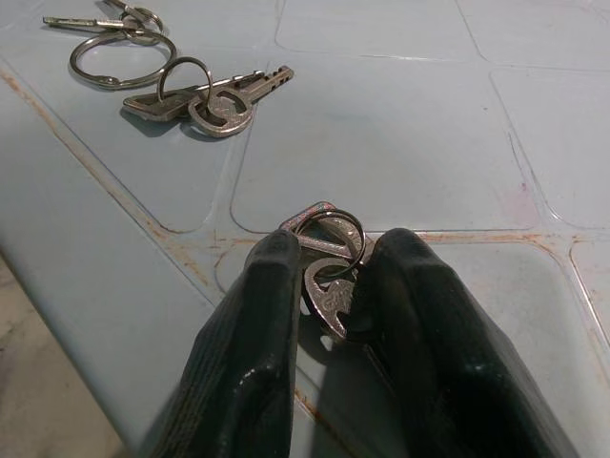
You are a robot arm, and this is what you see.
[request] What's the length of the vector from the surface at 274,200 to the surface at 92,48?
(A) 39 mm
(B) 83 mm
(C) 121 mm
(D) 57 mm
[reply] C
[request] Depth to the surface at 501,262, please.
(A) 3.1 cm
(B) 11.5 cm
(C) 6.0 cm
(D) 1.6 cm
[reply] B
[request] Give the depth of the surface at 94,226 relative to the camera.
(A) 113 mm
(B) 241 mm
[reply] A
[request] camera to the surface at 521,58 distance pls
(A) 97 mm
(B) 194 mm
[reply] B
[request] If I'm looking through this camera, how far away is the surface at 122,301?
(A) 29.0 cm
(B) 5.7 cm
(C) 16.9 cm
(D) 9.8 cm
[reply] D
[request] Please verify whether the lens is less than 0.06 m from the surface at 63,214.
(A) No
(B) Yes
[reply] A
